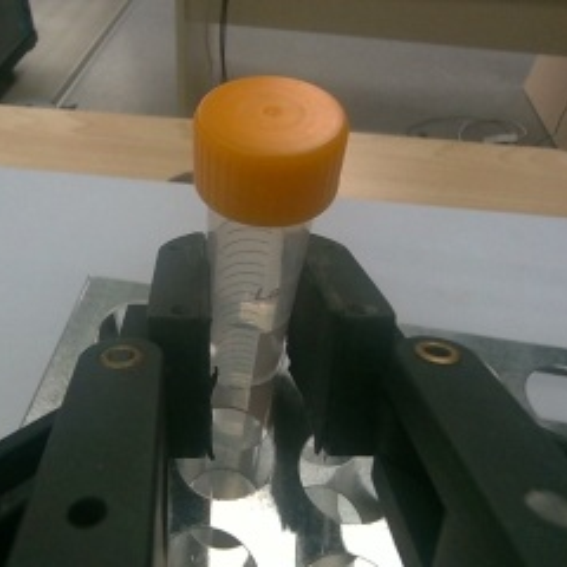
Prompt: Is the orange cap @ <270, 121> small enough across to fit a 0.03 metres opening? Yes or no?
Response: Yes.

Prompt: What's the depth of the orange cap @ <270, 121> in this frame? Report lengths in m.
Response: 0.059 metres.

